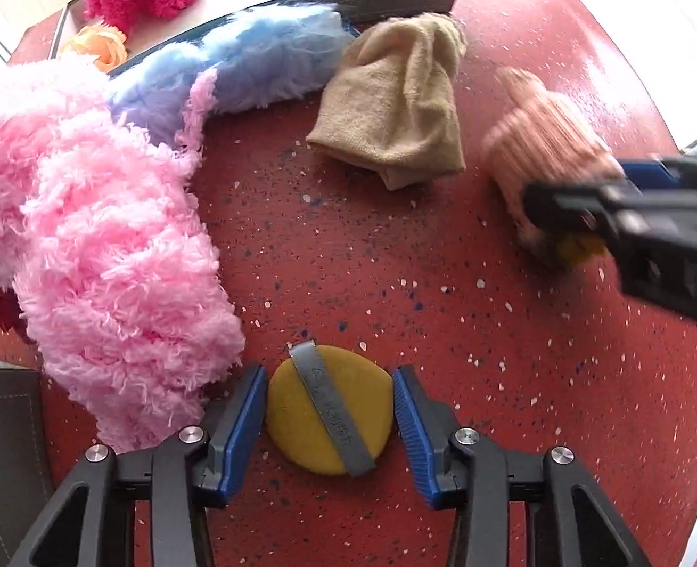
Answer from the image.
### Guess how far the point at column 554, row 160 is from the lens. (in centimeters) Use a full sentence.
The range from the camera to the point at column 554, row 160 is 9.6 centimeters.

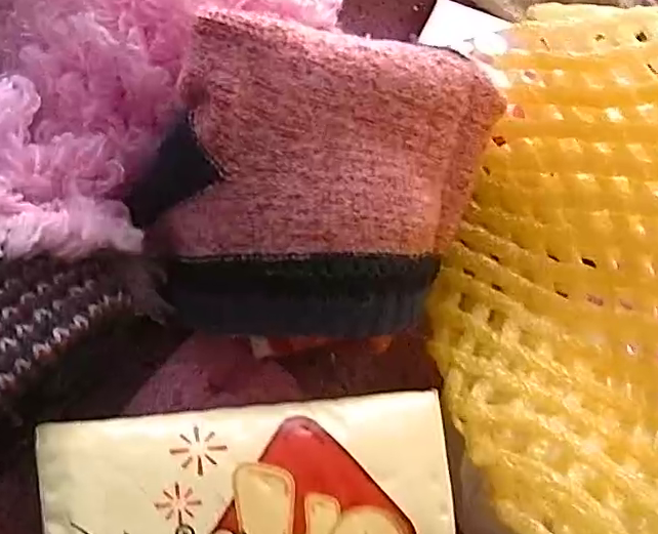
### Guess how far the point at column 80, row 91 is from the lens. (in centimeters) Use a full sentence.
The range from the camera to the point at column 80, row 91 is 16.8 centimeters.

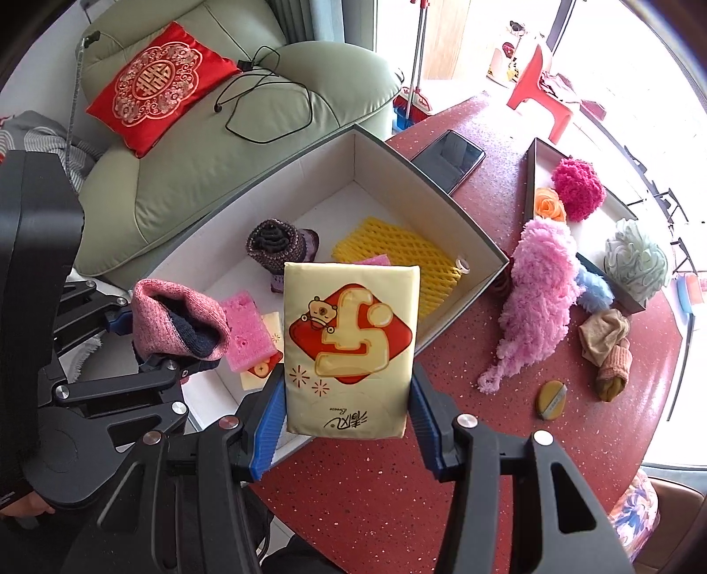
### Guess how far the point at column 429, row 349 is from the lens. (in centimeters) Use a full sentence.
The range from the camera to the point at column 429, row 349 is 27.0 centimeters.

